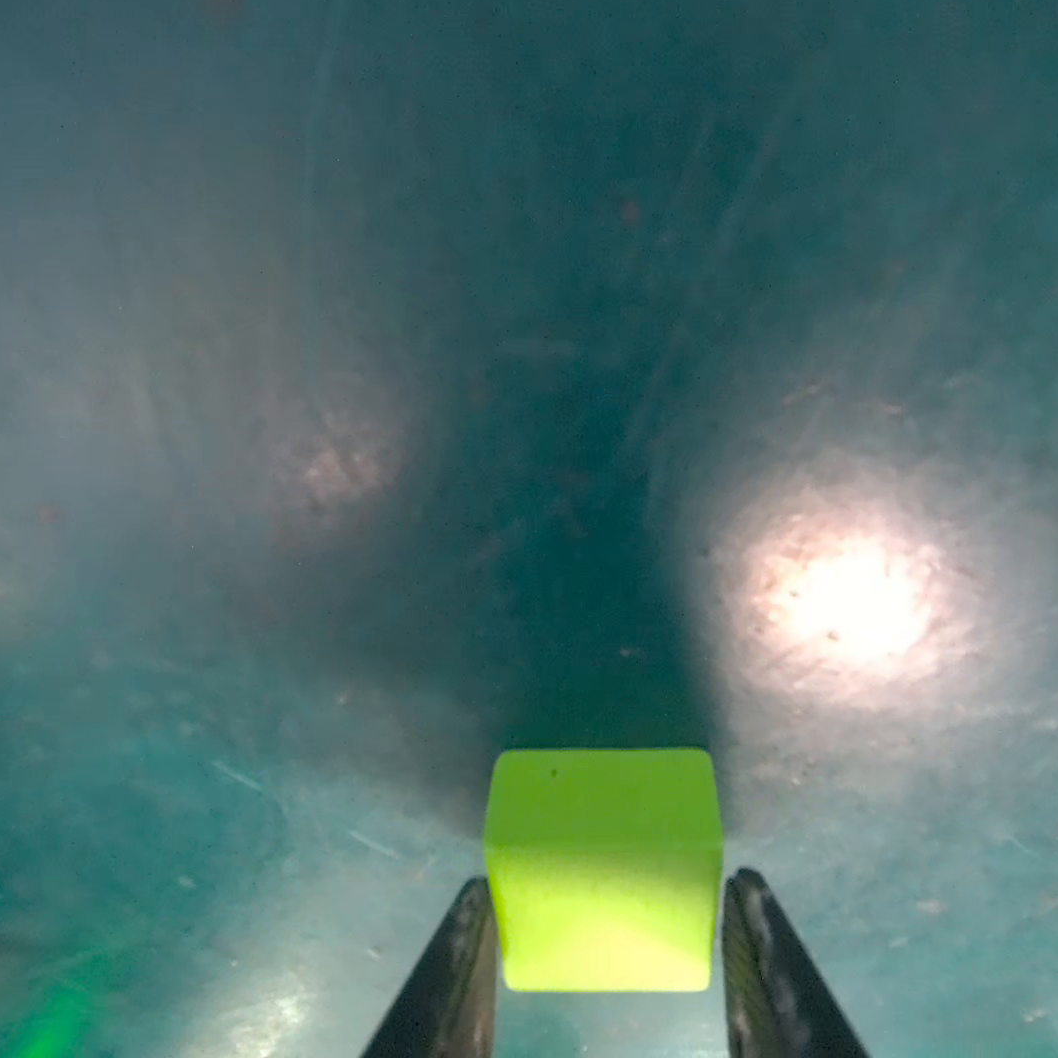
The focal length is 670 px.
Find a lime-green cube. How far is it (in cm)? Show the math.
Location: (603, 822)
Edges: (603, 750), (605, 991)
Apparent size = √((605 - 603)² + (991 - 750)²) = 241 px
Real size ≈ 3.2 cm
Distance from the camera = focal length × real size / apparent size = 670 × 3.2 / 241 = 8.9 cm
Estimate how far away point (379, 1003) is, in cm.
12.5
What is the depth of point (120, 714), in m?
0.091
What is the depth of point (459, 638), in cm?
8.5
